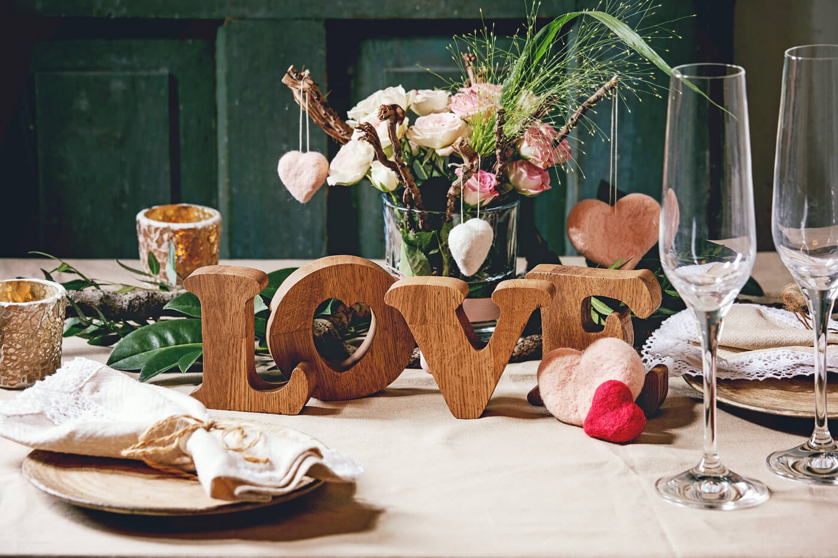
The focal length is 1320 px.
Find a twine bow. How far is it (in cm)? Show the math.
Position in the image: (174, 438)
Edges: (121, 451), (261, 435)
Apparent span = sqrt((261 - 121)^2 + (451 - 435)^2) = 141 px
Actual span ≈ 7.9 cm
Distance = focal length * actual span / apparent span = 1320 * 7.9 / 141 = 74.0 cm
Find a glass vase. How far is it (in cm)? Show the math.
Position in the image: (440, 259)
Edges: (385, 222), (512, 277)
Apparent span = sqrt((512 - 385)^2 + (277 - 222)^2) = 138 px
Actual span ≈ 9.9 cm
Distance = focal length * actual span / apparent span = 1320 * 9.9 / 138 = 94.7 cm
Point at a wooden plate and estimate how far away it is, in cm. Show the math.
Position in the image: (135, 487)
Edges: (24, 474), (321, 484)
Apparent span = sqrt((321 - 24)^2 + (484 - 474)^2) = 297 px
Actual span ≈ 16.2 cm
Distance = focal length * actual span / apparent span = 1320 * 16.2 / 297 = 72.0 cm
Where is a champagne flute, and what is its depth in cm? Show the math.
Position in the image: (709, 244)
Edges: (706, 64), (712, 506)
Apparent span = sqrt((712 - 706)^2 + (506 - 64)^2) = 442 px
Actual span ≈ 23.4 cm
Distance = focal length * actual span / apparent span = 1320 * 23.4 / 442 = 69.9 cm
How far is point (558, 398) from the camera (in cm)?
83.2
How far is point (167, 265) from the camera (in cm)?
105.5
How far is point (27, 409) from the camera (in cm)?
77.1
